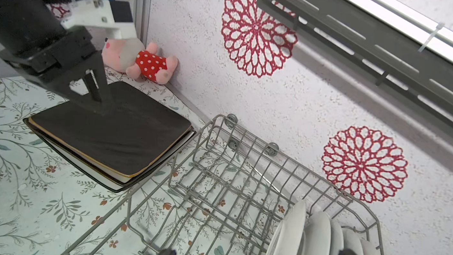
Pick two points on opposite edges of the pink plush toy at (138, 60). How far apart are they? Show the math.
Actual size ≈ 9.9 cm
Edge pixels: (134, 78), (143, 44)
Apparent size = √((143 - 134)² + (78 - 44)²) = 35 px
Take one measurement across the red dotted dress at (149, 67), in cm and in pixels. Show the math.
Actual size ≈ 6.4 cm
Edge pixels: (146, 77), (154, 55)
Apparent size = √((154 - 146)² + (77 - 55)²) = 23 px
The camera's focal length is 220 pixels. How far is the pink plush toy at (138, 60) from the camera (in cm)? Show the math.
Distance from the camera = focal length × actual size / apparent size = 220 × 9.9 / 35 = 62.2 cm
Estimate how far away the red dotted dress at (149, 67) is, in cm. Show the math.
Distance from the camera = focal length × actual size / apparent size = 220 × 6.4 / 23 = 61.2 cm
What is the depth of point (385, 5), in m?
0.339
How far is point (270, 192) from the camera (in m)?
0.533
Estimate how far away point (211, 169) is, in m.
0.512
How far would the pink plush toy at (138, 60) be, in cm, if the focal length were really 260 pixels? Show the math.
Distance from the camera = focal length × actual size / apparent size = 260 × 9.9 / 35 = 73.5 cm
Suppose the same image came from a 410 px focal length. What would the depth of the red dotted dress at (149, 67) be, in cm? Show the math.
Distance from the camera = focal length × actual size / apparent size = 410 × 6.4 / 23 = 114.1 cm
